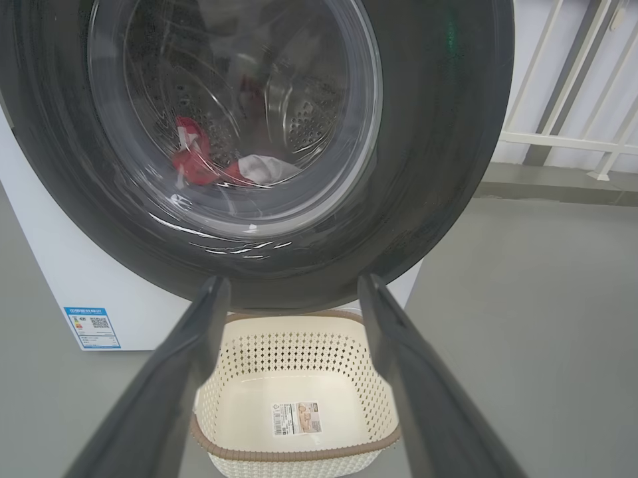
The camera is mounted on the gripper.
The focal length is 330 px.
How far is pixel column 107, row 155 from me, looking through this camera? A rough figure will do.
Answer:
0.36 meters
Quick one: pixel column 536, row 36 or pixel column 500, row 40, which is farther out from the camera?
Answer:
Pixel column 536, row 36
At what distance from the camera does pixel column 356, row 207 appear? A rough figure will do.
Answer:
0.40 meters
